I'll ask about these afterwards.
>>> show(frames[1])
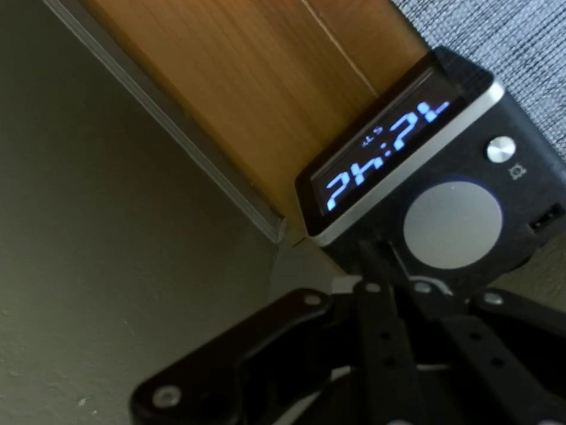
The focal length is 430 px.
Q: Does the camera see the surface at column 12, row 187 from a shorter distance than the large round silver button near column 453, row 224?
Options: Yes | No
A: No
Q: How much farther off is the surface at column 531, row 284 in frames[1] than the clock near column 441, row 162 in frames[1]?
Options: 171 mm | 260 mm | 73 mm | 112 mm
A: 171 mm
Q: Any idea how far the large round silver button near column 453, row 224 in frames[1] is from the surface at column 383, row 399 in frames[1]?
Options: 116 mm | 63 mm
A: 116 mm
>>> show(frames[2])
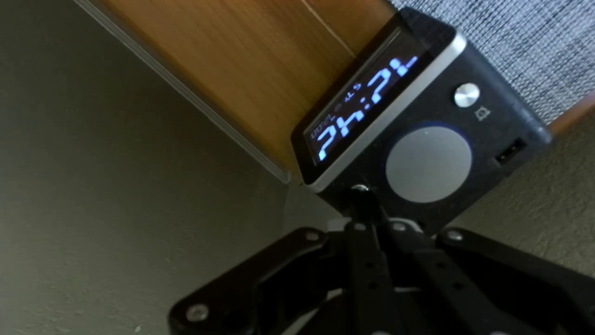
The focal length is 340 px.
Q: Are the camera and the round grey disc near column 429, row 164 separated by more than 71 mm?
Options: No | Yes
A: Yes
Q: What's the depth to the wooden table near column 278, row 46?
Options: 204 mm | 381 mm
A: 204 mm
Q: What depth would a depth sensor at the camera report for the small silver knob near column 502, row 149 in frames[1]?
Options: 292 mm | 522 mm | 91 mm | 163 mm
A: 163 mm
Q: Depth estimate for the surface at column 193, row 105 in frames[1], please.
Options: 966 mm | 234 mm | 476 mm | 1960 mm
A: 234 mm
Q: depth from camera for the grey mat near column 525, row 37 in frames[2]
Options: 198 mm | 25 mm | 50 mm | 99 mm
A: 198 mm
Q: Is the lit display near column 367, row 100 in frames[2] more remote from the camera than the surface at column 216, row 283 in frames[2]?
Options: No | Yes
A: Yes
